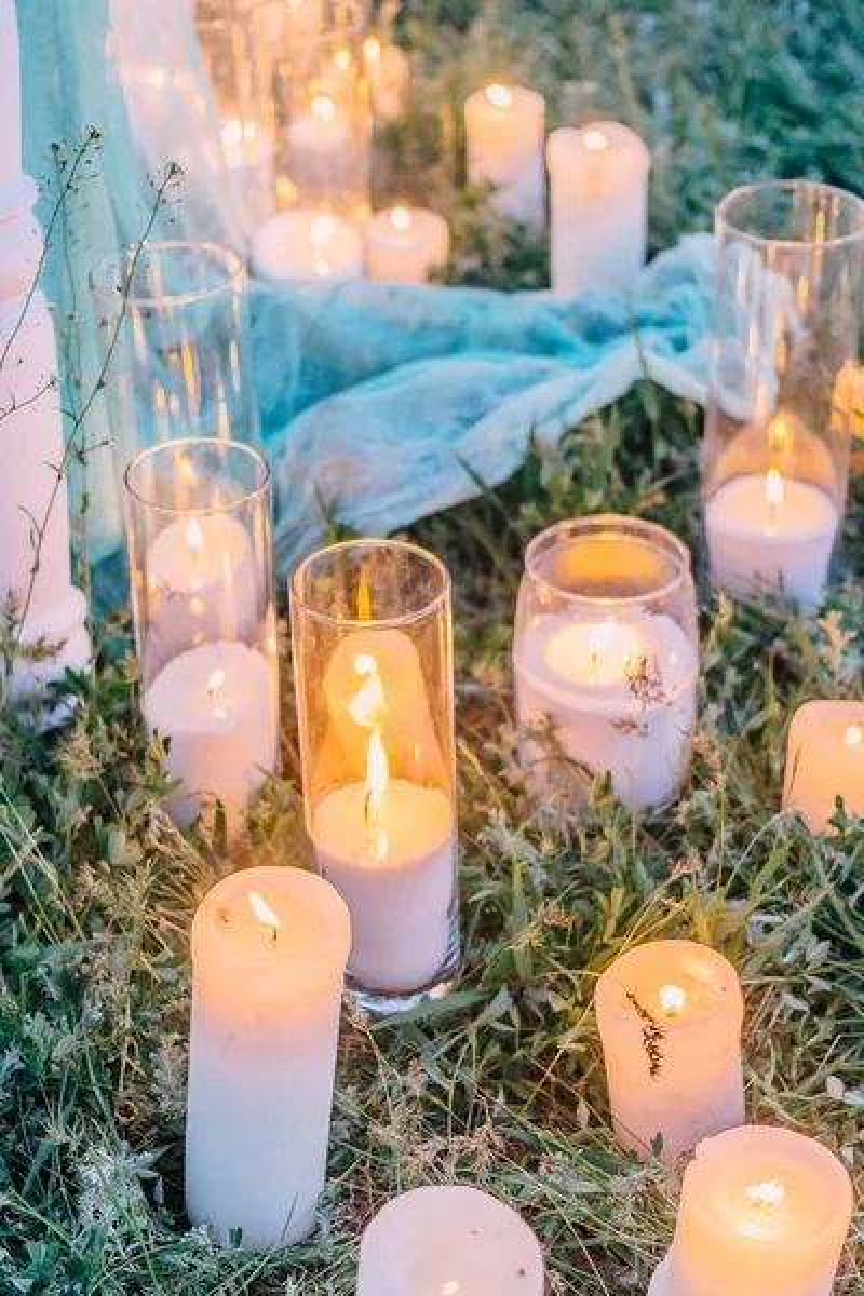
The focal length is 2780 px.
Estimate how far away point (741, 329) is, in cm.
177.7
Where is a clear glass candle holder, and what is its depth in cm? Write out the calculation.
Position in the image: (383, 757)
Edge pixels: (361, 541), (400, 1007)
Size in the image = √((400 - 361)² + (1007 - 541)²) = 468 px
Actual size ≈ 24.4 cm
Depth = focal length × actual size / size in the image = 2780 × 24.4 / 468 = 144.9 cm
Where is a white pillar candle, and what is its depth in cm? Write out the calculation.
Position in the image: (264, 1055)
Edge pixels: (247, 1249), (277, 869)
Size in the image = √((277 - 247)² + (1249 - 869)²) = 381 px
Actual size ≈ 17.7 cm
Depth = focal length × actual size / size in the image = 2780 × 17.7 / 381 = 129.1 cm
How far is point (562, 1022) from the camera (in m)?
1.43
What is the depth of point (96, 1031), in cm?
139.3
